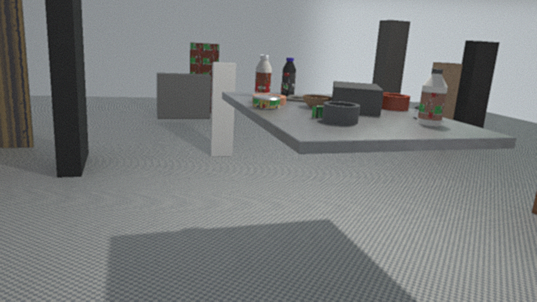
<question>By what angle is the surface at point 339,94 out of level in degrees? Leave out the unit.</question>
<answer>90</answer>
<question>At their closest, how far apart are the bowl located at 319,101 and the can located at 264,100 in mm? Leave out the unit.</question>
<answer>88</answer>
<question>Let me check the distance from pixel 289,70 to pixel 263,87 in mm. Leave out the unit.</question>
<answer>153</answer>
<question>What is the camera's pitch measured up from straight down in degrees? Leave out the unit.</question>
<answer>75</answer>
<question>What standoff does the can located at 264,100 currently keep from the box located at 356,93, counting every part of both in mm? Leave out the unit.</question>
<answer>161</answer>
